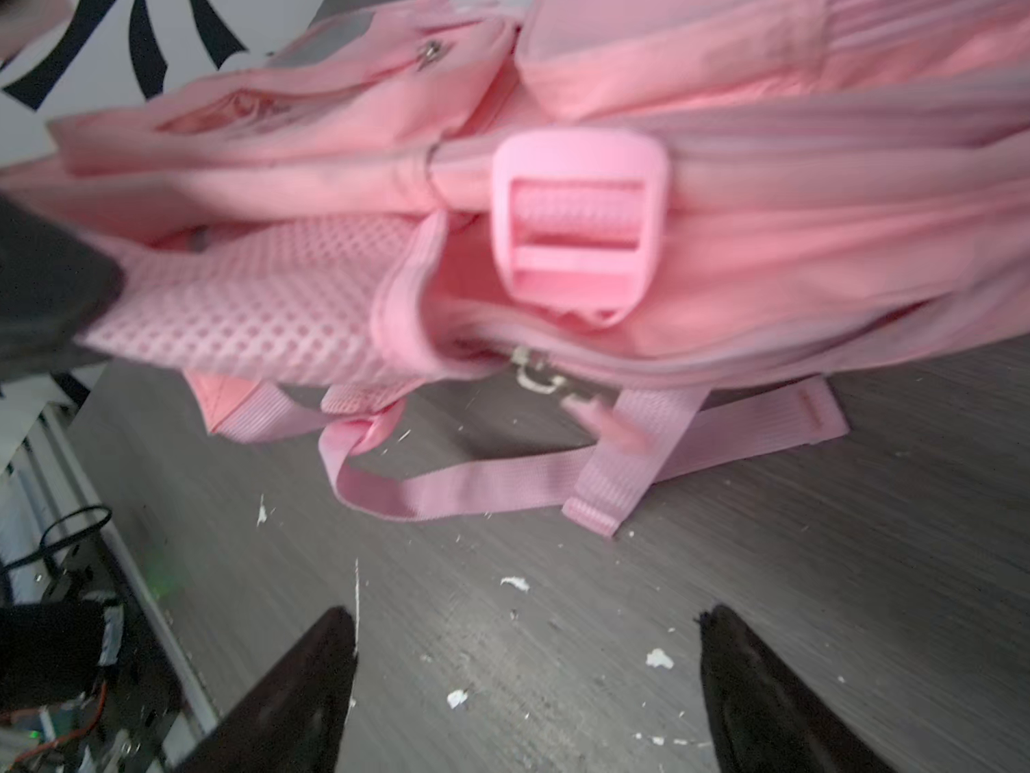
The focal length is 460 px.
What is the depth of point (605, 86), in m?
0.12
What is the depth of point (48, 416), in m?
0.51
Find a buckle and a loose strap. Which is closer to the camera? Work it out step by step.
Buckle: pixel (579, 228), depth: about 9.7 cm
Loose strap: pixel (468, 480), depth: about 26.6 cm
Depths: 9.7 < 26.6
Answer: buckle
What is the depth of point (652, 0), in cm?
13.7
